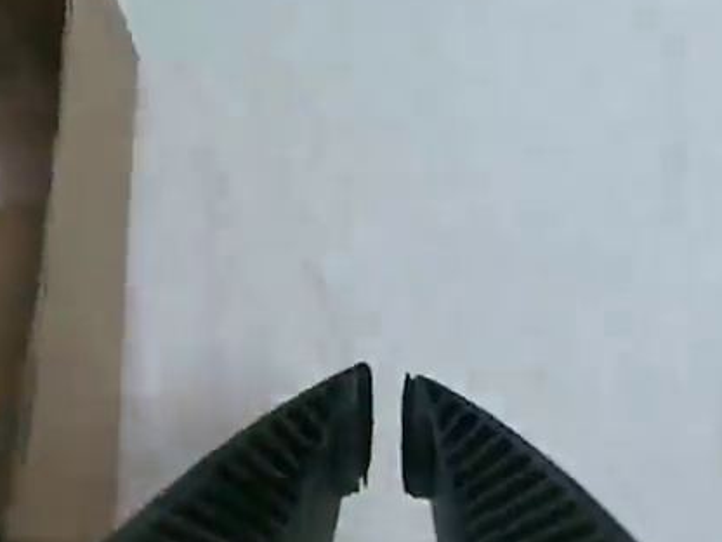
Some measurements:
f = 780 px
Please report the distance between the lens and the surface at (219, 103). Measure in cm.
24.8 centimetres
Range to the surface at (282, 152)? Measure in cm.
24.0 centimetres
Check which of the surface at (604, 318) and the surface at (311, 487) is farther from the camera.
the surface at (604, 318)
